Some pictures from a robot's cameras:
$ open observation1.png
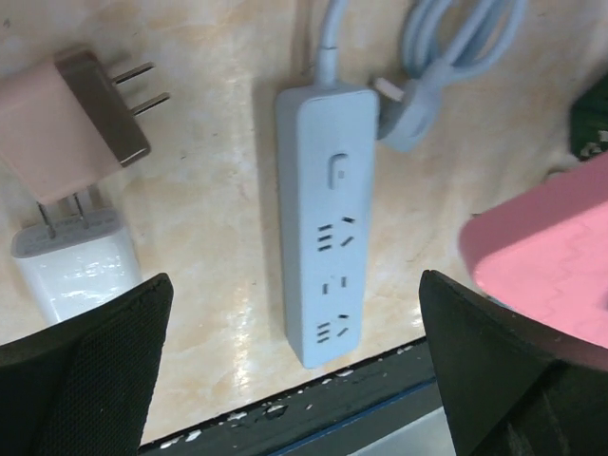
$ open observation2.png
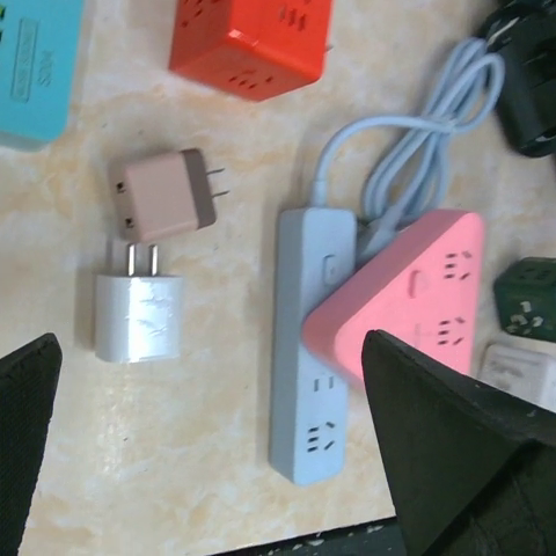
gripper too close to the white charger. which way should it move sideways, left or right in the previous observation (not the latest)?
right
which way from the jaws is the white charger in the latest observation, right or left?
left
